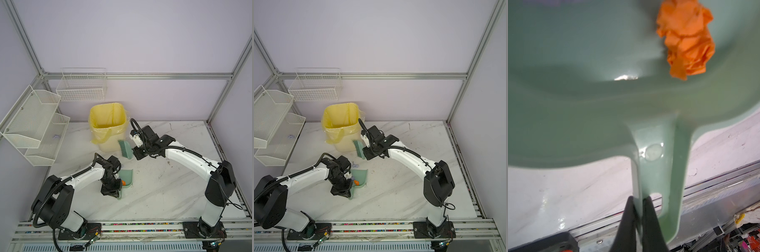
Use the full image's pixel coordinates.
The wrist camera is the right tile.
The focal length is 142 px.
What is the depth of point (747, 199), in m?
0.46
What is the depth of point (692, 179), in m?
0.20
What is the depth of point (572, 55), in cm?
6.1
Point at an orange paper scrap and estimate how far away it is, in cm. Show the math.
Location: (686, 39)
Edges: (664, 40), (712, 37)
Apparent size = sqrt((712 - 664)^2 + (40 - 37)^2) = 48 px
Real size ≈ 2.0 cm
Distance from the camera = focal length * real size / apparent size = 142 * 2.0 / 48 = 5.9 cm
